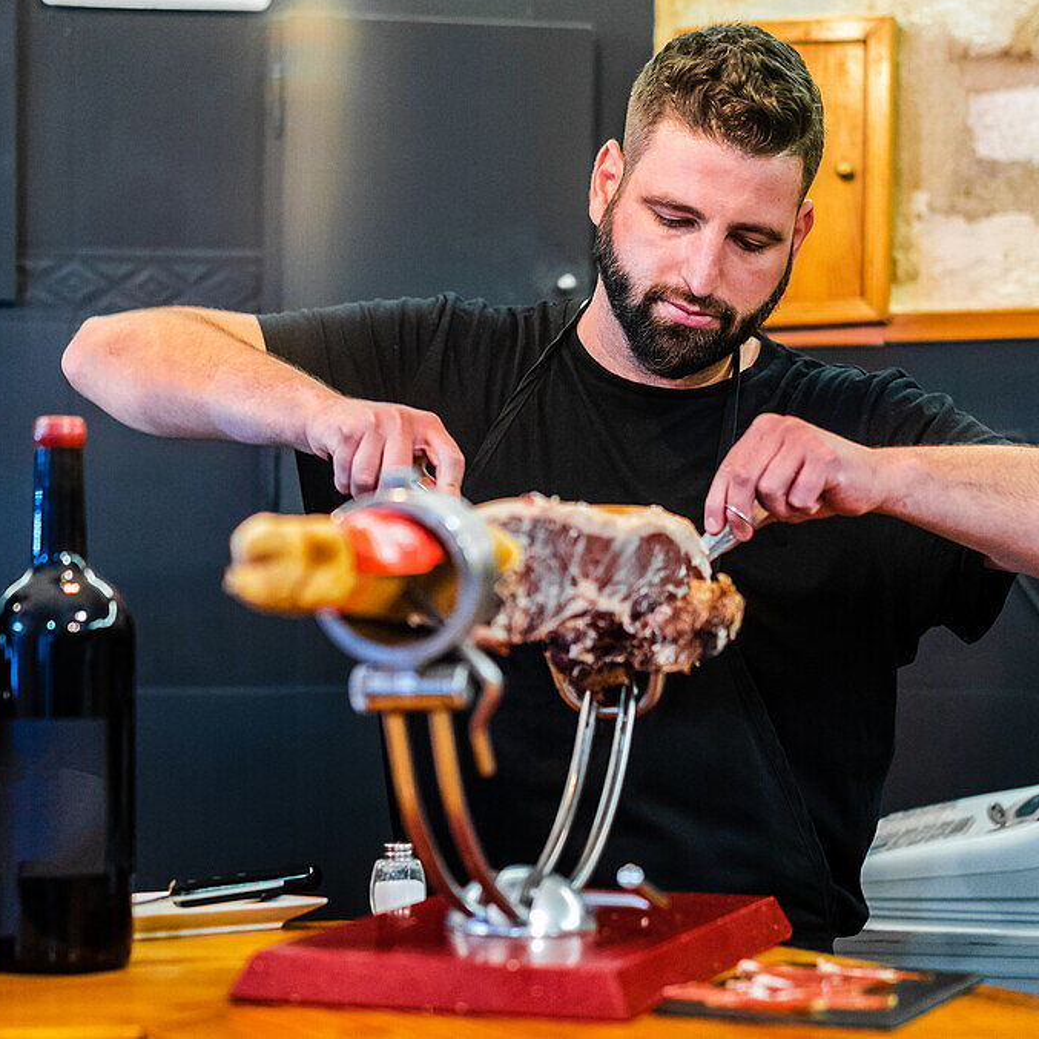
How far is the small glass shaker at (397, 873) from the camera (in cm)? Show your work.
Endpoints: (397, 841), (397, 910)
Real size: about 5.8 cm
Size in the image = 910 - 841 = 69 px
Focal length: about 1660 px
Depth = focal length * real size / size in the image = 1660 * 5.8 / 69 = 139.5 cm
